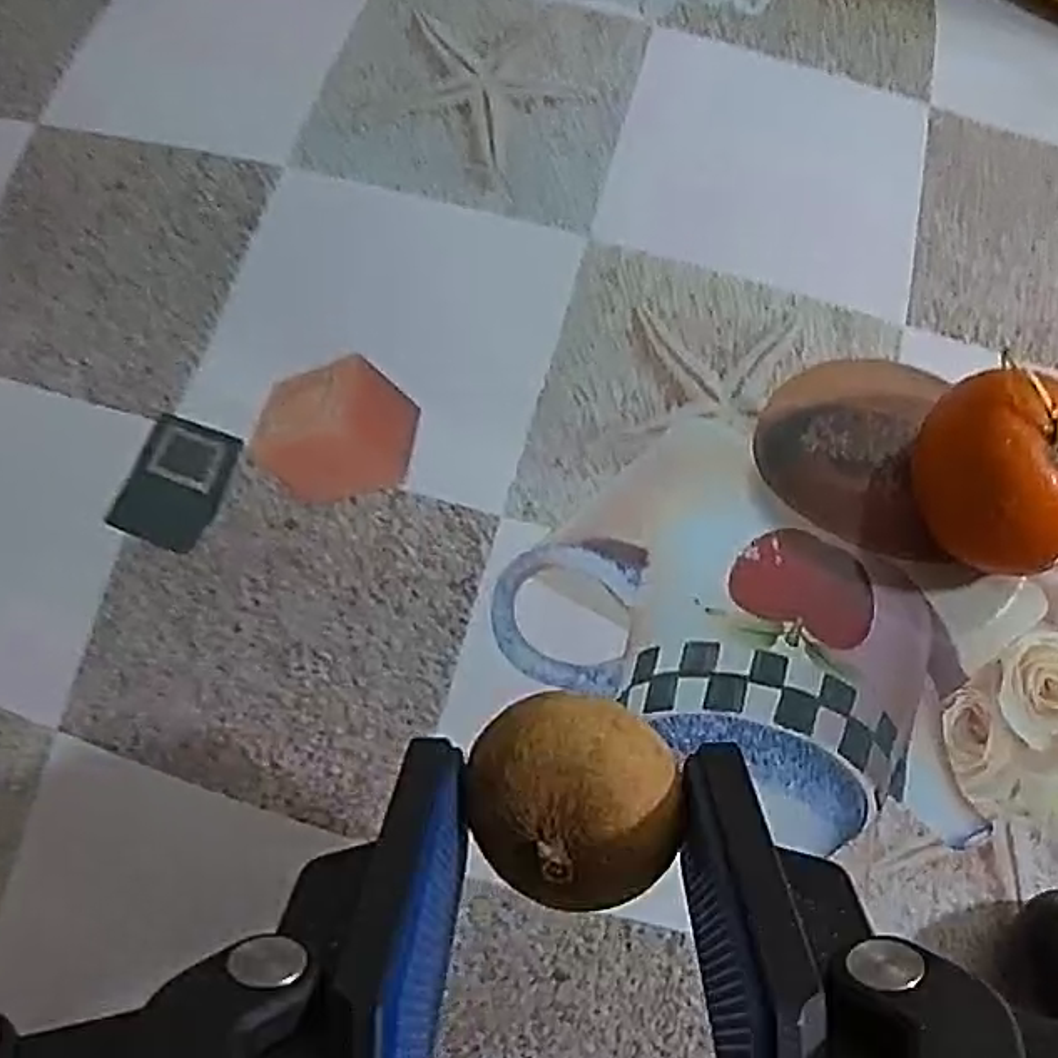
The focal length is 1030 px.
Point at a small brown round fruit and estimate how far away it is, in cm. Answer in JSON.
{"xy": [574, 798], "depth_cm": 11.2}
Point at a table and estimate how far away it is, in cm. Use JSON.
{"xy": [144, 259], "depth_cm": 19.9}
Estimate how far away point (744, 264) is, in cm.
20.2
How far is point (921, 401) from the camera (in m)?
0.193
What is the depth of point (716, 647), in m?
0.175
